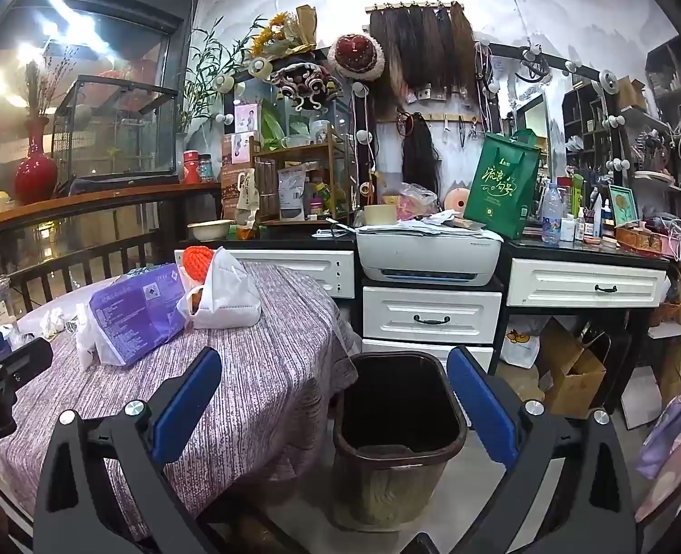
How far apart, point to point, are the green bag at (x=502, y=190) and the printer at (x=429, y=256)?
33.2 cm.
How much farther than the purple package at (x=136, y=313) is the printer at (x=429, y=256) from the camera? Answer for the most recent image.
44.2 cm.
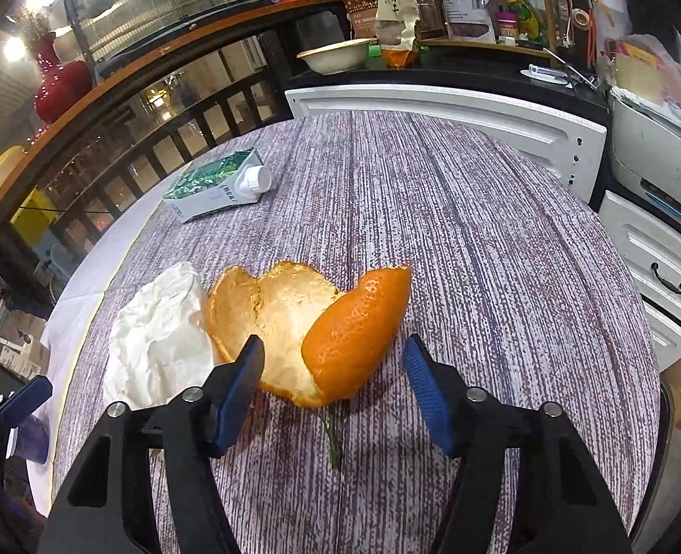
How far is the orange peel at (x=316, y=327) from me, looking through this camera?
11.2 cm.
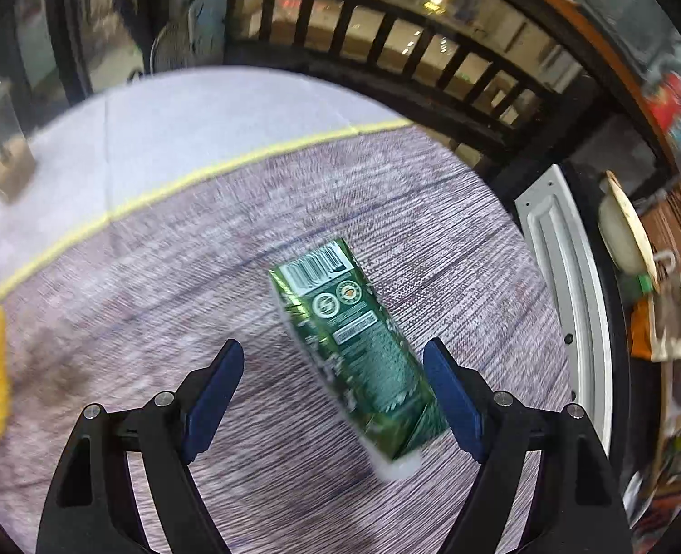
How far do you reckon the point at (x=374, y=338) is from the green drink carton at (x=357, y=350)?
1.2 cm.
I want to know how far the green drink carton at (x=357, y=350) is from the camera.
13.8 cm.
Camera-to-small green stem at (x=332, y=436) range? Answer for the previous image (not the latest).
12.6 cm.
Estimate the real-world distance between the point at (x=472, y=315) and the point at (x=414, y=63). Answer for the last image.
100.5 cm.
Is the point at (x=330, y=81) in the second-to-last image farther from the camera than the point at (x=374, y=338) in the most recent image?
Yes.
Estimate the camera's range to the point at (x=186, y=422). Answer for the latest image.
6.5 cm.
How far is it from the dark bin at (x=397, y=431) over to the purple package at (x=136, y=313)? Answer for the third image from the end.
65.4 cm.
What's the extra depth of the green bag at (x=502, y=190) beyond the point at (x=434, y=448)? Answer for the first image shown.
25.5 cm.
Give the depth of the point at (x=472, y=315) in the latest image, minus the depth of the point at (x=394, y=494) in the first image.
-15.3 cm.
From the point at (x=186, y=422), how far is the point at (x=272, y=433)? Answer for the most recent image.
10.4 cm.
